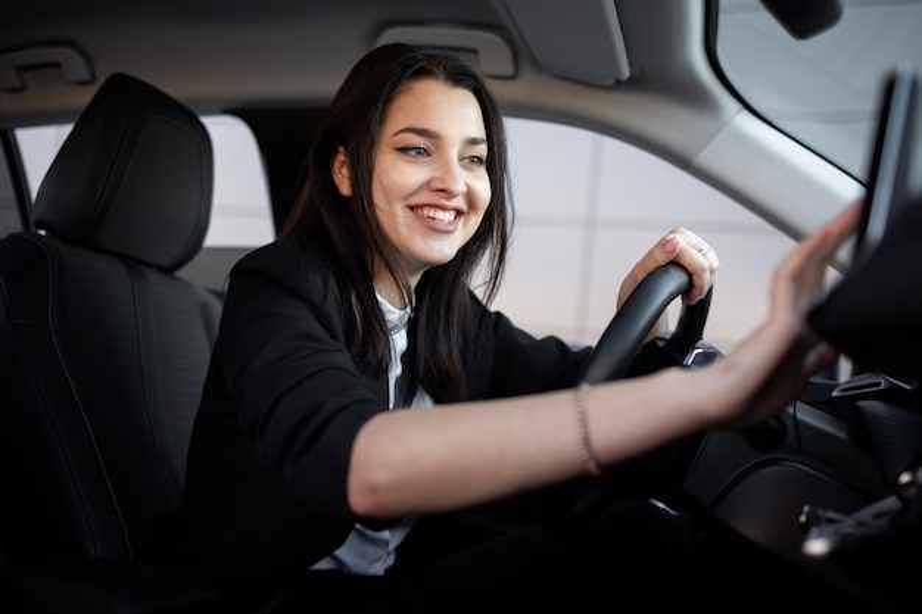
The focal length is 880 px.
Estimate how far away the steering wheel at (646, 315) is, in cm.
95.2
